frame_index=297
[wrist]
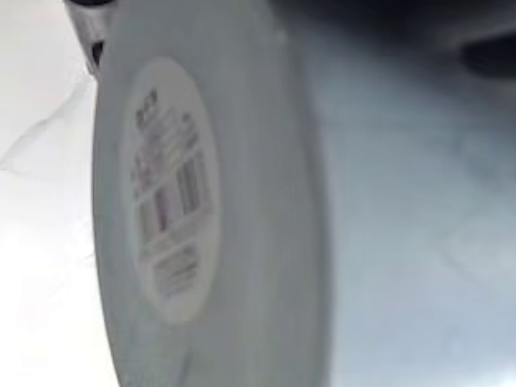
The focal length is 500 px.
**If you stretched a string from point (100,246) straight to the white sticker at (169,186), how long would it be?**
0.041m.

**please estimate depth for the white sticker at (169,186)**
0.076m.

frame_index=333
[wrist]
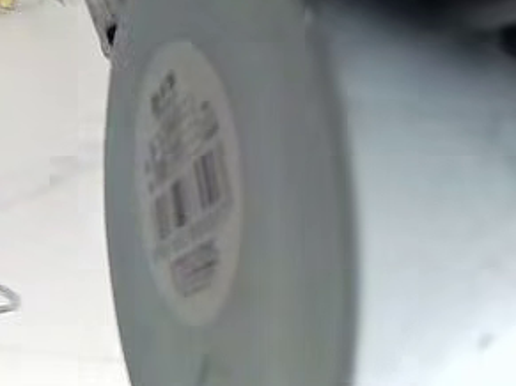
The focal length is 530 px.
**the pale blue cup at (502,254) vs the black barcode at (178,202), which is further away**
The black barcode.

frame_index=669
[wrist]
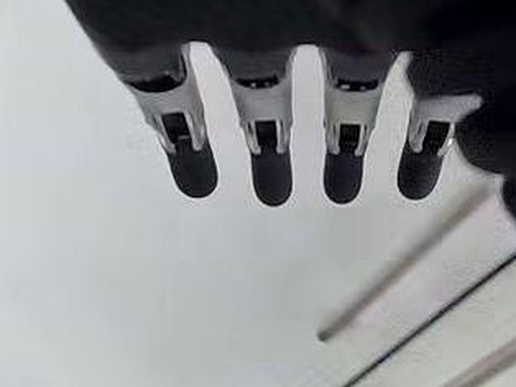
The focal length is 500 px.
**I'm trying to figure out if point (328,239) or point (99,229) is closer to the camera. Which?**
Point (328,239).

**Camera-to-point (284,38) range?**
0.083m.

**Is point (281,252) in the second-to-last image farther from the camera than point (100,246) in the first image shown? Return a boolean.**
False

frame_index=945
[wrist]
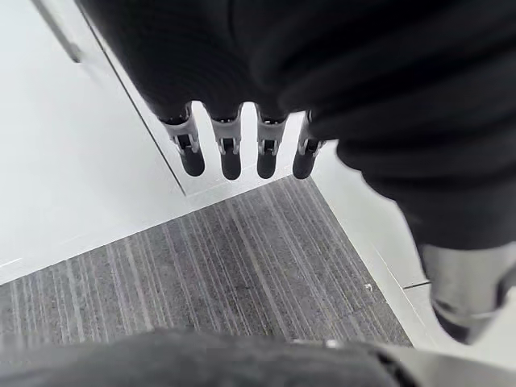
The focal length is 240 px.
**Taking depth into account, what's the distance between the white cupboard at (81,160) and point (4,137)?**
0.102m.

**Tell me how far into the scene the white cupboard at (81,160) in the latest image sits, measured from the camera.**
0.428m.

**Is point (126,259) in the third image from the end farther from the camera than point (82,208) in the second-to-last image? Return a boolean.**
False

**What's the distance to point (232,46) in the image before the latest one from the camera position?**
0.088m.

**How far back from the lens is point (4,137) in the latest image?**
0.338m.

